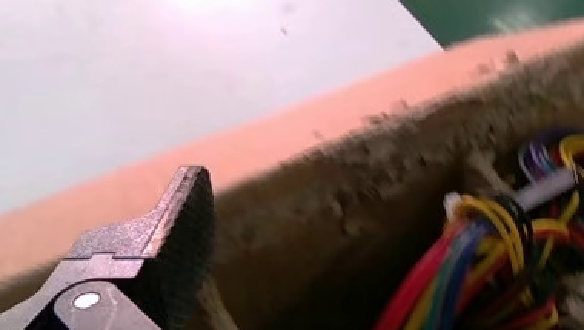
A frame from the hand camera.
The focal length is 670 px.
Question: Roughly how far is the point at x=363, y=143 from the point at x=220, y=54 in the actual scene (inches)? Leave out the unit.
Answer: 18.0

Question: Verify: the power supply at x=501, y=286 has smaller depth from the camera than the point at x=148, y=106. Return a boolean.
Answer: True

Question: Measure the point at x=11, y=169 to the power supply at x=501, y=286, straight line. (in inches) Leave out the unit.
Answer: 19.0

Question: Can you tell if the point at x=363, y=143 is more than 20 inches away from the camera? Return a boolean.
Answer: False

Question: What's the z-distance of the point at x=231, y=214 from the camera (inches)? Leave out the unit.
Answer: 8.1

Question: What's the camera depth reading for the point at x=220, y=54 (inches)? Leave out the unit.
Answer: 25.6

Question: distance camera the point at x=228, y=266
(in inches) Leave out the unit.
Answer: 8.4

